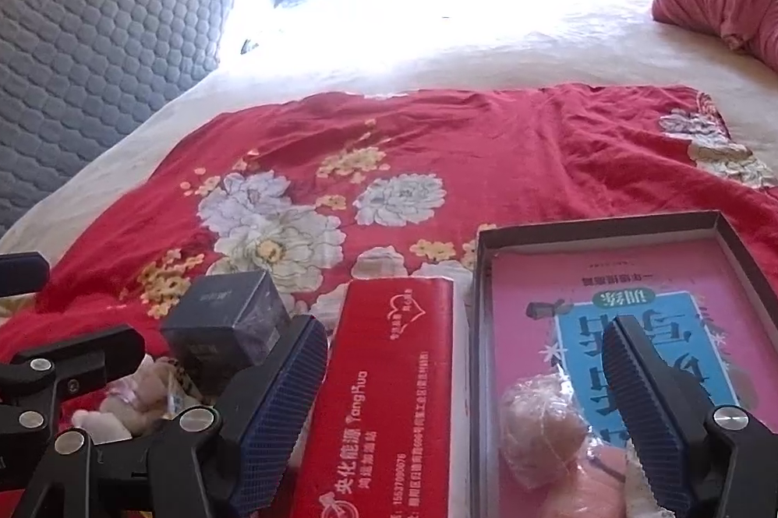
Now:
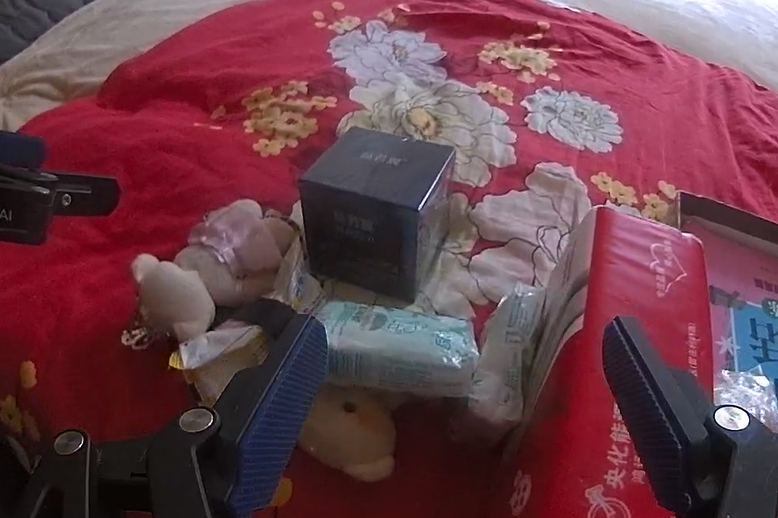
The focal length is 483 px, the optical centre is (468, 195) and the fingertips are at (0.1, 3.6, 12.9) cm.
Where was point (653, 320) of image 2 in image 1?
[387, 360]
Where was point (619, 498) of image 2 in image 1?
[347, 500]
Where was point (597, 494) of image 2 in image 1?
[329, 499]
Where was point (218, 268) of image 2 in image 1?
[126, 407]
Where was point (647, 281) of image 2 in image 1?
[383, 330]
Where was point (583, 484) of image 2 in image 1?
[317, 492]
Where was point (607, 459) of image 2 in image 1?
[337, 472]
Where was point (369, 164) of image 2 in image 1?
[205, 304]
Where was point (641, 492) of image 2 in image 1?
[367, 494]
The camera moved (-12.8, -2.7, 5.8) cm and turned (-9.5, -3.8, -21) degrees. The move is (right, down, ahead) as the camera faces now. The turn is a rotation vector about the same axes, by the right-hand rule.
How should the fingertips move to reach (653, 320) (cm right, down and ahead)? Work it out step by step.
Same point in image 1: (387, 360)
Lens distortion: too large to triangulate
Depth by eye: about 19.4 cm
Right of the camera: about 8.0 cm
Down from the camera: about 5.4 cm
Offset = (right, down, depth) - fingertips = (8.0, 5.4, 19.4) - (0.1, 3.6, 12.9) = (7.9, 1.8, 6.5) cm
Between the fingers? no
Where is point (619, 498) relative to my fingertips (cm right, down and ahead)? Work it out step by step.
Same point in image 1: (347, 500)
Lens distortion: too large to triangulate
Depth by eye: about 13.4 cm
Right of the camera: about 5.1 cm
Down from the camera: about 10.2 cm
Offset = (right, down, depth) - fingertips = (5.1, 10.2, 13.4) - (0.1, 3.6, 12.9) = (5.0, 6.6, 0.5) cm
Between the fingers? no
